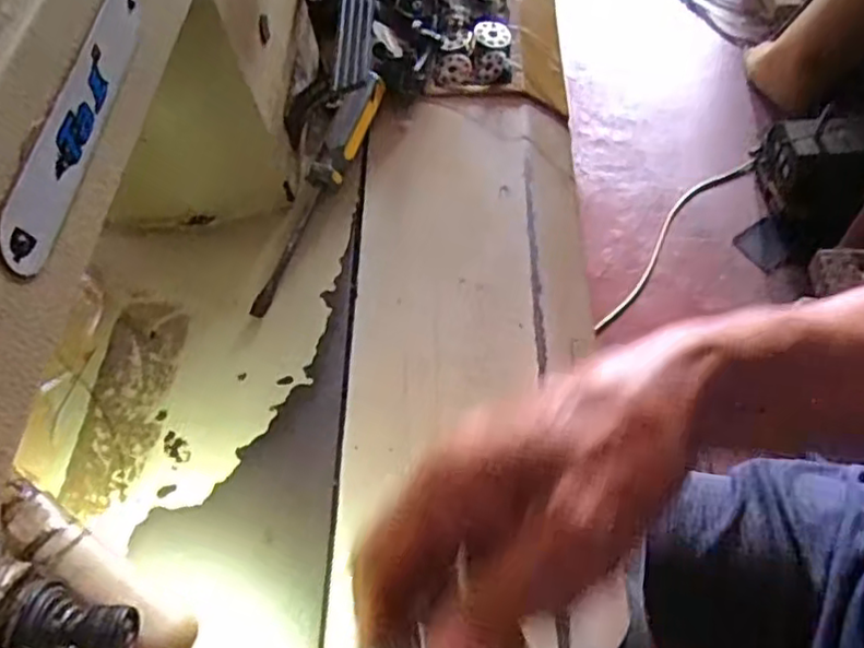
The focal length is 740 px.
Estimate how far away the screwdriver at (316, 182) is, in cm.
40.3
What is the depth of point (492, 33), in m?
0.483
